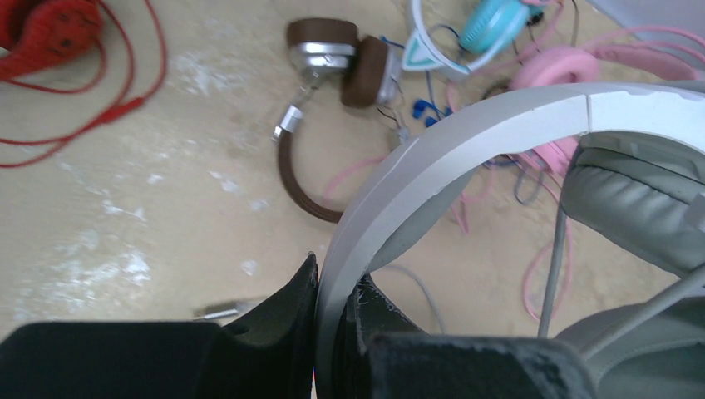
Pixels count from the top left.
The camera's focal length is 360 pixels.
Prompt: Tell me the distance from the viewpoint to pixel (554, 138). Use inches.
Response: 3.4 in

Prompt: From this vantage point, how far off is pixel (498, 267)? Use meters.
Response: 0.509 m

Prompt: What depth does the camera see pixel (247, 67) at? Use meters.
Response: 0.386 m

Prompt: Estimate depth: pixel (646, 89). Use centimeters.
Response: 8.5 cm

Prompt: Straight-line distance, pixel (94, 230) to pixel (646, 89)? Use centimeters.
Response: 42.3 cm

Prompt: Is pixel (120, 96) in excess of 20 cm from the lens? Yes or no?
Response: yes

